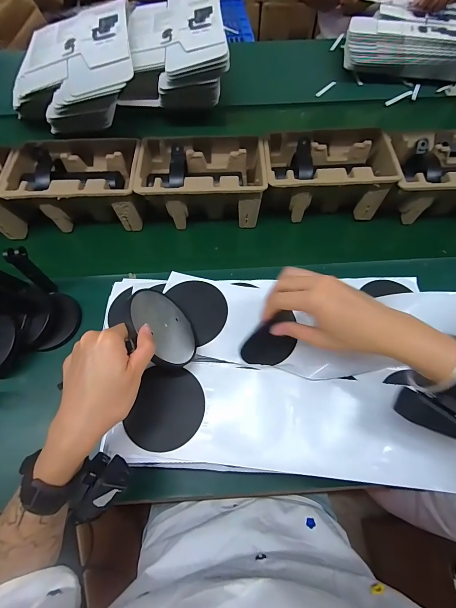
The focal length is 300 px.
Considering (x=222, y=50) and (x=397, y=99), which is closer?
(x=222, y=50)

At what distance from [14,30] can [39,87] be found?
1.165 m

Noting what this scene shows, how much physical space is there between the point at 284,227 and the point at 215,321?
28.1 cm

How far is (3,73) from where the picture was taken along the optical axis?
3.022 feet

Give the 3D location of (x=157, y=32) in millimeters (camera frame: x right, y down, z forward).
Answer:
(-186, -713, 785)

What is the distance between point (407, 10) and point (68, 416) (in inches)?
50.44

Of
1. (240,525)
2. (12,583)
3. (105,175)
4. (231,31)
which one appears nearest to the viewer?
(12,583)

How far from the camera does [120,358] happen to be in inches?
10.59

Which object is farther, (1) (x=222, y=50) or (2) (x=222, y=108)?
(2) (x=222, y=108)

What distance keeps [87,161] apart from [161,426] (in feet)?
1.679

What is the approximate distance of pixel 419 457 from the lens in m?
0.324

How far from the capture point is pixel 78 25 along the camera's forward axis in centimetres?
77.2

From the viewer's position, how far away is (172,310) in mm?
381

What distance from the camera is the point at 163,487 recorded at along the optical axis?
0.402 metres

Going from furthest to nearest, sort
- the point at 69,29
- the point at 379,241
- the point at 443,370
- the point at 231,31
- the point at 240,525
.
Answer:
1. the point at 231,31
2. the point at 69,29
3. the point at 379,241
4. the point at 240,525
5. the point at 443,370

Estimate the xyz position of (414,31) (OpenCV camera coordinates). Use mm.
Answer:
(490, -717, 787)

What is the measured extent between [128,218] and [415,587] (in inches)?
44.81

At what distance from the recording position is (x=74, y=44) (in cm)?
72.7

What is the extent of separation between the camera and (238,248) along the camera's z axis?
622 mm

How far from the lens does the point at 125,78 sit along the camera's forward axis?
0.649 meters

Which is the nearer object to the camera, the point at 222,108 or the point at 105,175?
the point at 105,175

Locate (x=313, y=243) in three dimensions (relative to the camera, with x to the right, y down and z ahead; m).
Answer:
(0.179, -0.128, 0.626)

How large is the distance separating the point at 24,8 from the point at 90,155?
55.68 inches
